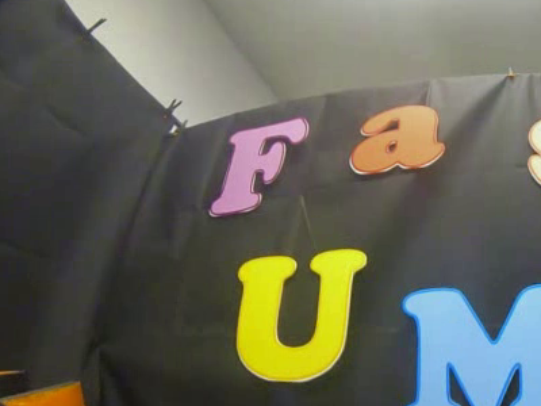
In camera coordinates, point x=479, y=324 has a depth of 671 mm.
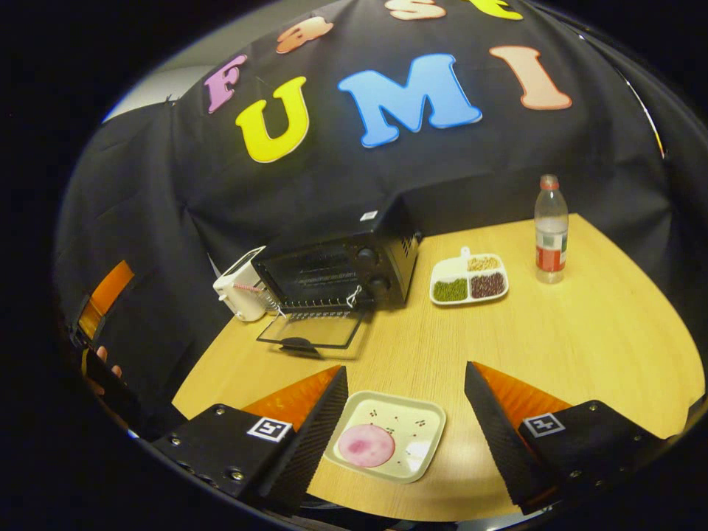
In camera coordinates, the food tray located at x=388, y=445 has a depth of 203 mm.
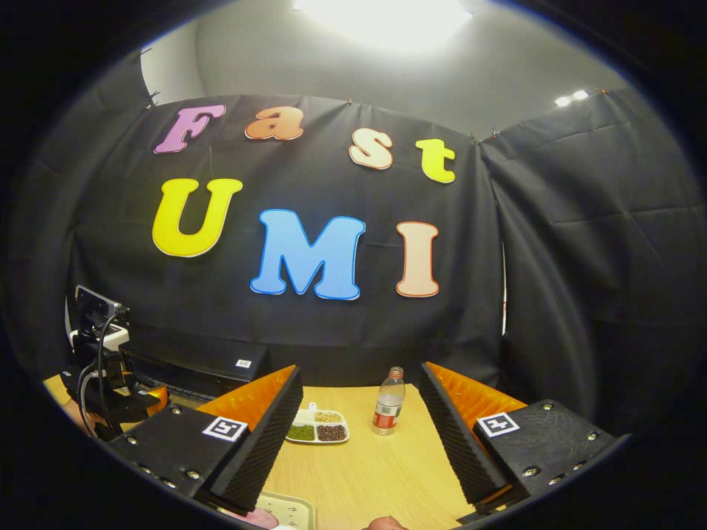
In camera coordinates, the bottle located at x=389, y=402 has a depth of 416 mm.
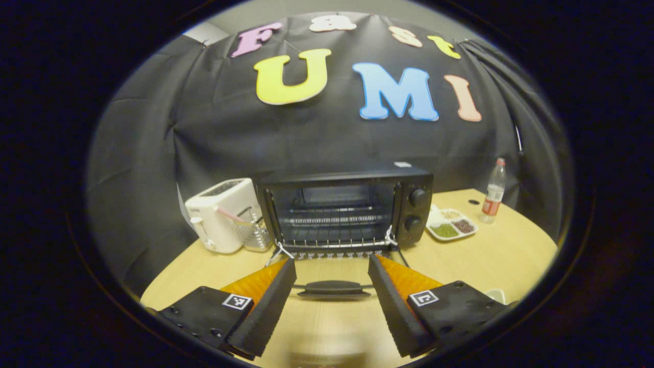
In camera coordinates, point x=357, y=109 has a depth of 550 mm.
